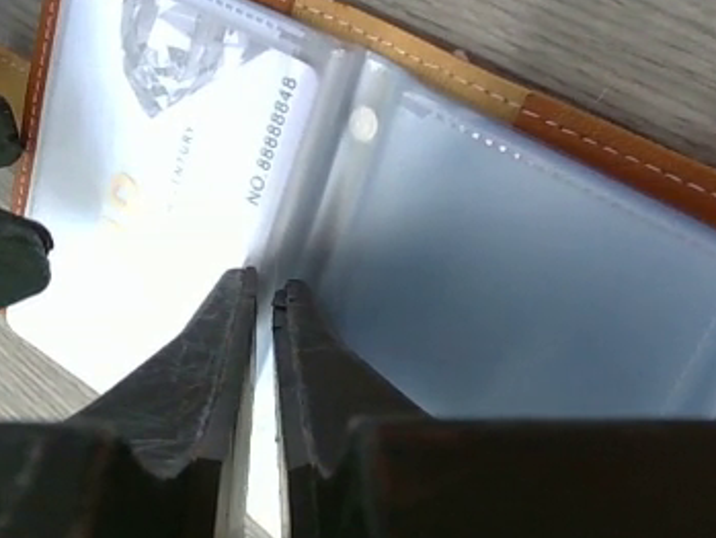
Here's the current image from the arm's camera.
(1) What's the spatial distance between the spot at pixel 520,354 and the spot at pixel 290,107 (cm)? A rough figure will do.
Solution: 5 cm.
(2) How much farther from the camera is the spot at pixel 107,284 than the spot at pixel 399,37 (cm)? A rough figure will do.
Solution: 4 cm.
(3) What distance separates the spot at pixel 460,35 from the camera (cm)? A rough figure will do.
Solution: 12 cm.
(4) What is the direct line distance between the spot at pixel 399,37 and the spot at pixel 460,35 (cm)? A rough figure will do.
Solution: 1 cm.
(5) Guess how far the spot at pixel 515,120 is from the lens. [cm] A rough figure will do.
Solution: 12 cm.
